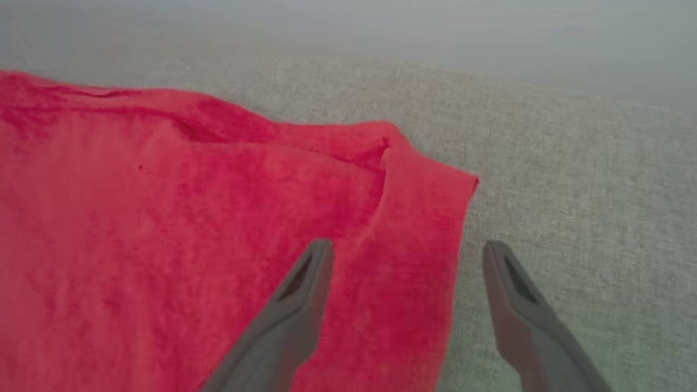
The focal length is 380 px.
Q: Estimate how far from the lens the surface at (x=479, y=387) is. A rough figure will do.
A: 12 cm.
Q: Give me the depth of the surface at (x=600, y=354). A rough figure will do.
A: 12 cm.
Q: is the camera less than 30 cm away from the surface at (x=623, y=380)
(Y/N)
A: Y.
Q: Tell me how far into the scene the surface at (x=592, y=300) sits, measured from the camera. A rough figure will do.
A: 13 cm.
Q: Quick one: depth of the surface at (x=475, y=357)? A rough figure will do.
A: 12 cm.
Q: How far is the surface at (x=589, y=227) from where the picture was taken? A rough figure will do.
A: 14 cm.
